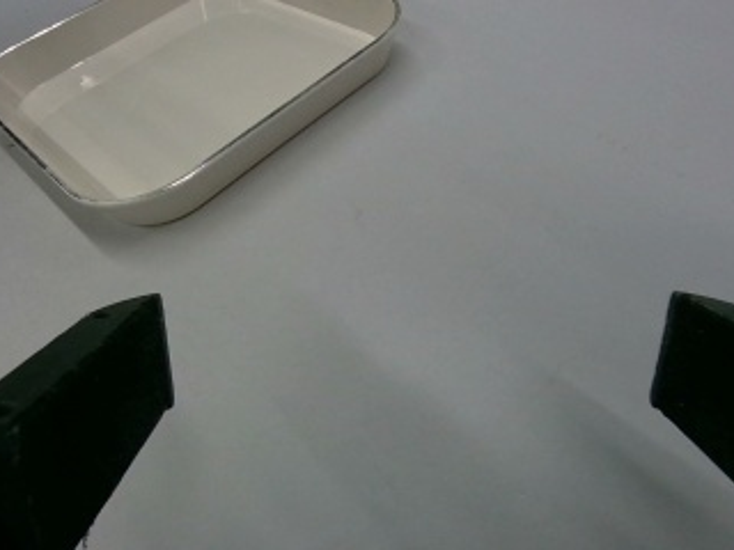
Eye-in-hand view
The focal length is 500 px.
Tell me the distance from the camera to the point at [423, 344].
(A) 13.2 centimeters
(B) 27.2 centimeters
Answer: (A)
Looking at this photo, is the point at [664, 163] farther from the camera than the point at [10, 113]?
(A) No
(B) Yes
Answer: (A)
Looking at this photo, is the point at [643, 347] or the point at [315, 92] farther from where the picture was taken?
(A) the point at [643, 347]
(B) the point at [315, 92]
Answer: (B)
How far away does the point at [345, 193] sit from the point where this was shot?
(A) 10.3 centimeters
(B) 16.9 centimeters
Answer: (B)
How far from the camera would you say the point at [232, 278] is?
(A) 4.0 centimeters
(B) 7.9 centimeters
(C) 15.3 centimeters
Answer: (C)
